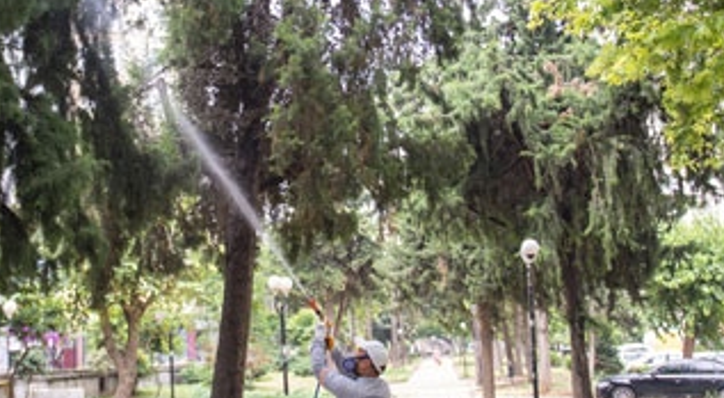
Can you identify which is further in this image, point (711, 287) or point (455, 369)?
point (455, 369)

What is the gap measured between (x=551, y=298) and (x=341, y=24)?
547 inches

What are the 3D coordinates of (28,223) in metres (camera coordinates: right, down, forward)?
(-2.24, 0.16, 6.44)

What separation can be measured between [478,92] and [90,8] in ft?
41.2

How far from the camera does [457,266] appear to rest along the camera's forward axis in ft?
88.2

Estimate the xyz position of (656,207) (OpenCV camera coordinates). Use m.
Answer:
(5.77, 0.16, 19.90)

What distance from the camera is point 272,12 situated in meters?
11.1

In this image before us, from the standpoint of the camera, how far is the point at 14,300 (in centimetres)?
2266

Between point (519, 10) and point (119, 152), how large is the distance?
46.1 feet

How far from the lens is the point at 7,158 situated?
6.42m

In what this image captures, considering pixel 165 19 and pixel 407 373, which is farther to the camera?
pixel 407 373

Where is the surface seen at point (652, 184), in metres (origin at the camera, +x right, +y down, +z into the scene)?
(5.61, -0.29, 19.66)

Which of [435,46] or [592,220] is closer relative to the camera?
[435,46]

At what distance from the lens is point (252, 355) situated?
44046 millimetres

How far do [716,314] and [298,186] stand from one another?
116ft

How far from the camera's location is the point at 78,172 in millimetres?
6170

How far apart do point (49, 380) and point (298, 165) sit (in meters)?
24.4

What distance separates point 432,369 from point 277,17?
61.4m

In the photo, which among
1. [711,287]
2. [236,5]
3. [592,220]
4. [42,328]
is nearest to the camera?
[236,5]

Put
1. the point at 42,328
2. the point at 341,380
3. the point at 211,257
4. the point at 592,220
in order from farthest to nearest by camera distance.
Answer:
the point at 42,328 → the point at 592,220 → the point at 211,257 → the point at 341,380

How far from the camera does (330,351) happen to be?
7371 millimetres

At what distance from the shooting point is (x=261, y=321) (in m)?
45.7

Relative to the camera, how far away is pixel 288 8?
1039 centimetres
